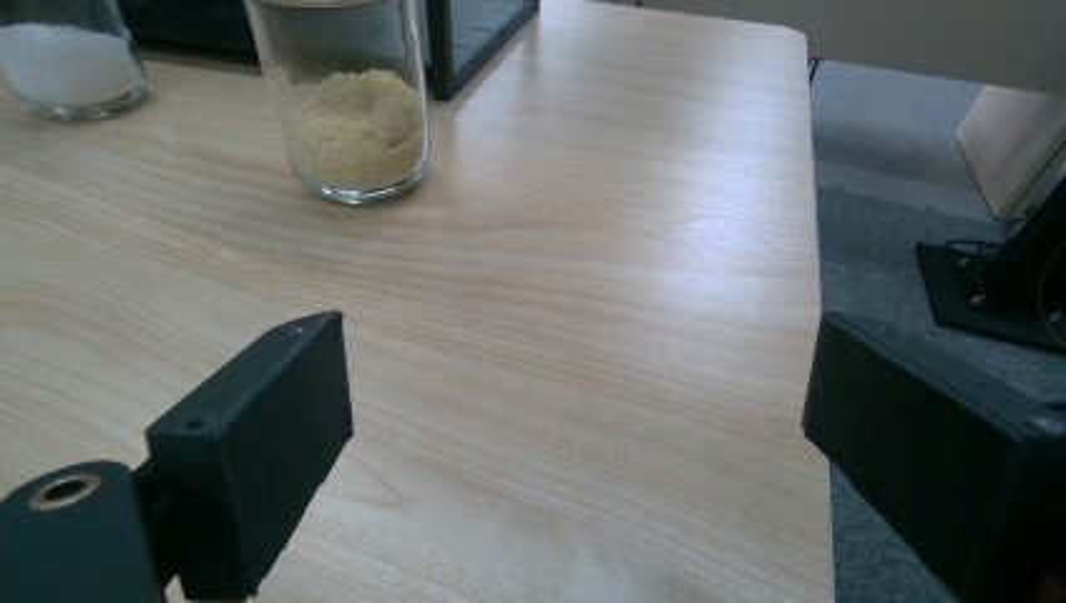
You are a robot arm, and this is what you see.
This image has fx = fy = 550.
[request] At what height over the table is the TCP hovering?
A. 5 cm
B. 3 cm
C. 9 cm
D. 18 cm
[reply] A. 5 cm
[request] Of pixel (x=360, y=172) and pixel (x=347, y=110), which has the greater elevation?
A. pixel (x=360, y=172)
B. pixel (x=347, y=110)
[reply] B. pixel (x=347, y=110)
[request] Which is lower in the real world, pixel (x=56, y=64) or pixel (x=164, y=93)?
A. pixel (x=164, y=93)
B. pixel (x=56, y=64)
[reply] A. pixel (x=164, y=93)
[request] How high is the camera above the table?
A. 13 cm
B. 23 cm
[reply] A. 13 cm
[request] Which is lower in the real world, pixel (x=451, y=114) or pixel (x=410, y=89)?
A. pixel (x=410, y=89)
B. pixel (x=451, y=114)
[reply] B. pixel (x=451, y=114)
